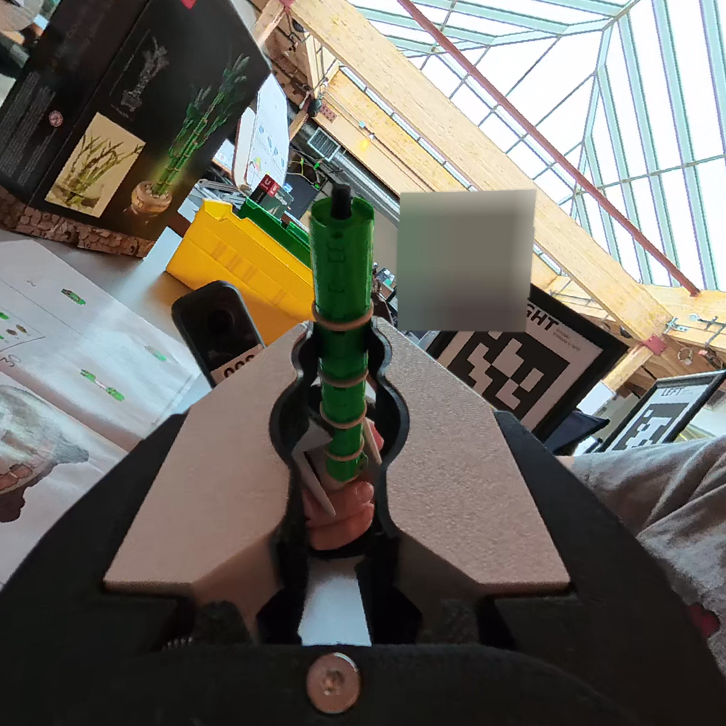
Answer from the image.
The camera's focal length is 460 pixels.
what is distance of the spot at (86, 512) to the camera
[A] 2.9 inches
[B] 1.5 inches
A
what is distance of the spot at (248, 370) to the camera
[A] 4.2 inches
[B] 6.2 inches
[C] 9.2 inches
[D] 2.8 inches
A
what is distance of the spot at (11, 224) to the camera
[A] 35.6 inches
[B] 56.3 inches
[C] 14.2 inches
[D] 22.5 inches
C
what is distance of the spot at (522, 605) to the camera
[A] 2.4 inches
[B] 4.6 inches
A
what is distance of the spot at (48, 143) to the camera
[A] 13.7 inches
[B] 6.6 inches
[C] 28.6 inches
A
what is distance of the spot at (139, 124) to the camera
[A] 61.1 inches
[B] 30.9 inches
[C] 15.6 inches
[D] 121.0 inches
C
